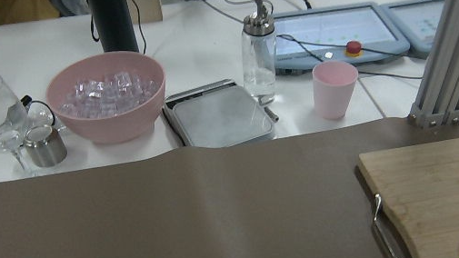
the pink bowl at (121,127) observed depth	65.5 centimeters.
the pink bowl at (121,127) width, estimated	18.8 centimeters.
